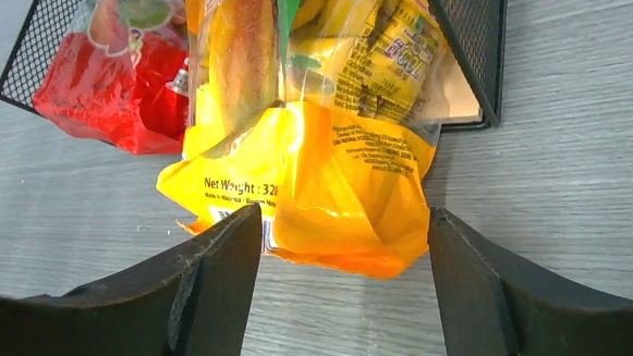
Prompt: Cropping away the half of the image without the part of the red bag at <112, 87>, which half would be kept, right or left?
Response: Left

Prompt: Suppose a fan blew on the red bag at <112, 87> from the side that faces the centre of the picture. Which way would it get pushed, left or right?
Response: Left

